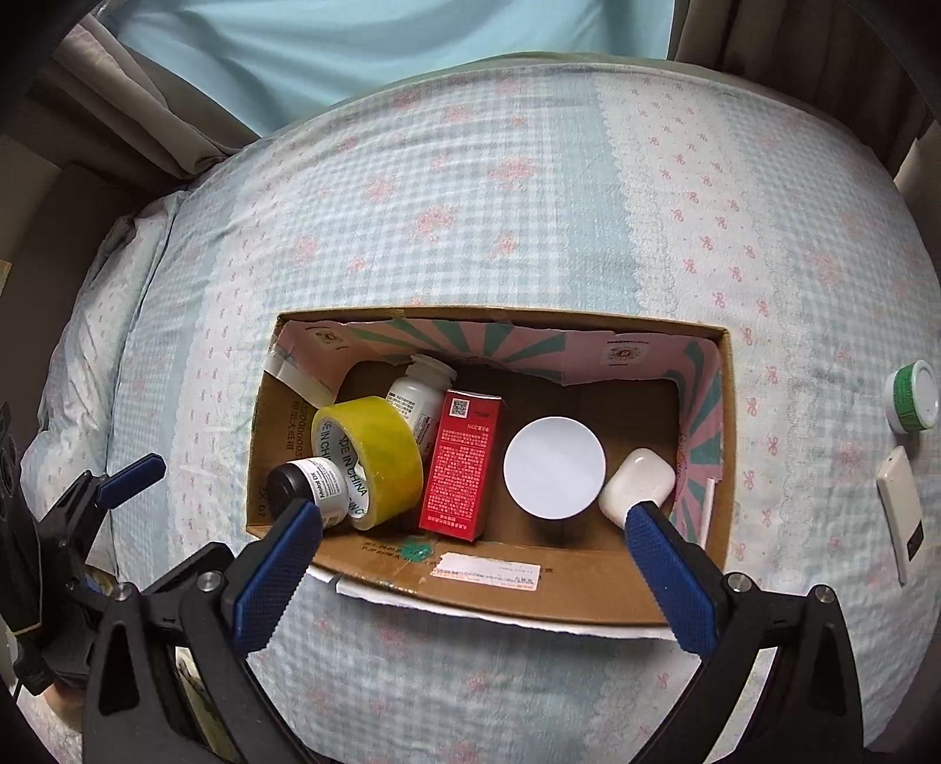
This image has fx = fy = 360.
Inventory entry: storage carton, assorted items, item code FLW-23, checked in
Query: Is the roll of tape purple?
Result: No, the roll of tape is yellow.
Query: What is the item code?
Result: FLW-23
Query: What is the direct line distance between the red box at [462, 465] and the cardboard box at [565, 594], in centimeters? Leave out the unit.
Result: 11.2
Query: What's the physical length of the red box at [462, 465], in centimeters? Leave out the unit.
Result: 10.3
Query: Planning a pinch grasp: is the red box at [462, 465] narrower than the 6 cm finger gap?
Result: Yep
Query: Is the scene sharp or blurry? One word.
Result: Sharp
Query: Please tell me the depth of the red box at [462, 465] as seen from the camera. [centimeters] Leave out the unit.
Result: 24.8
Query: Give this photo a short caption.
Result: Gripper above an open box of household items
